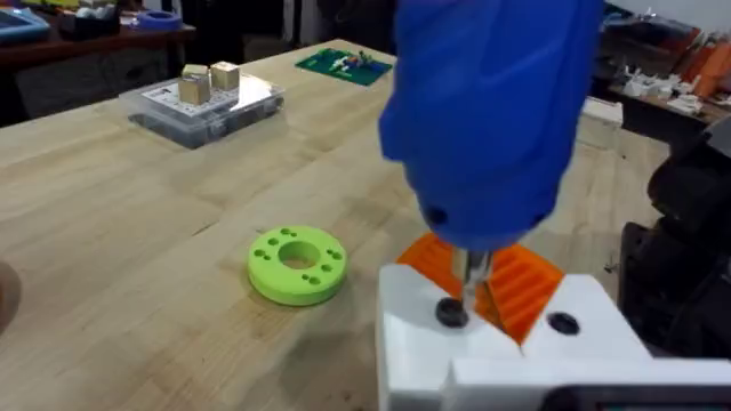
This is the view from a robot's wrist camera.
Give me the direct distance from the green board near (347,65) to the spot at pixel (443,142).
Answer:
817 mm
i need the depth for the green board near (347,65)
Answer:
878 mm
What's the z-distance of the spot at pixel (632,184) from the camera?
Answer:
627 mm
How far would I have to move to get from the spot at pixel (528,86) to the spot at pixel (340,309) in a straight line?
Answer:
279 mm
How much distance separates the camera from the spot at pixel (443,142)?
Answer:
114 mm
How far is the spot at pixel (288,393) from where the picture was taken?
Answer:
285 mm
